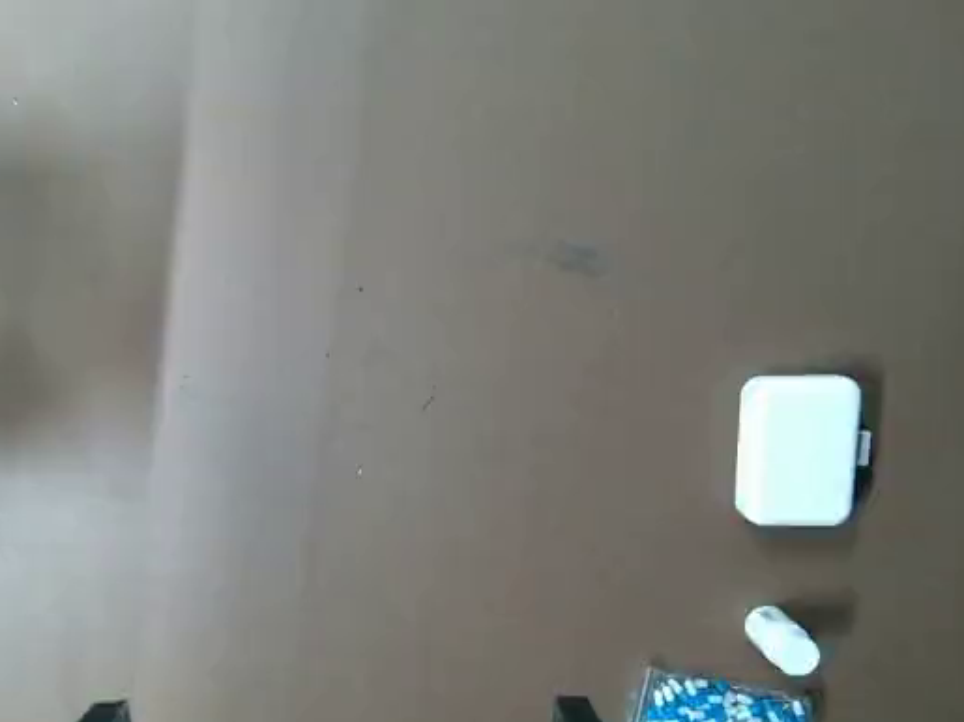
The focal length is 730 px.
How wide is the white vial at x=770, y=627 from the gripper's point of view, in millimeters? Somewhere near 33 mm.
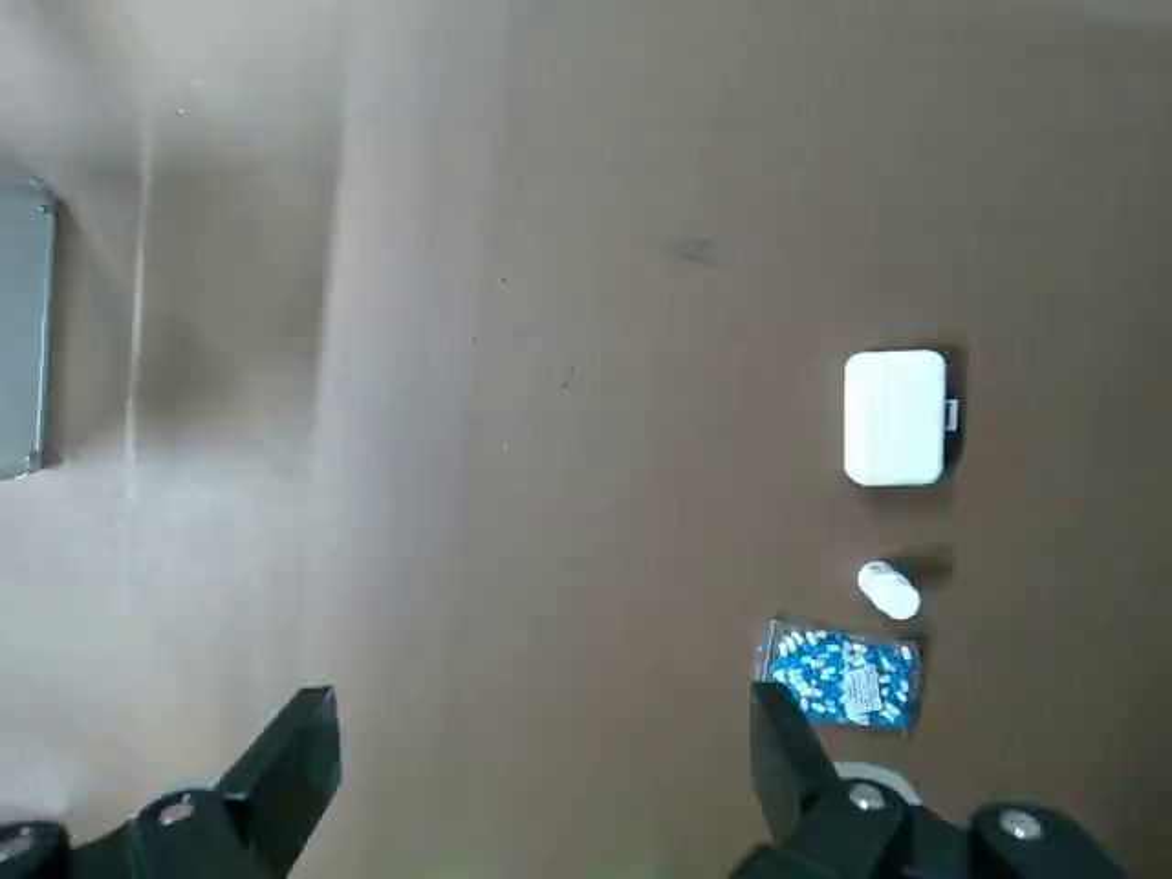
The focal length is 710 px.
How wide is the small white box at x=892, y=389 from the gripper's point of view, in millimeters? Somewhere near 78 mm.
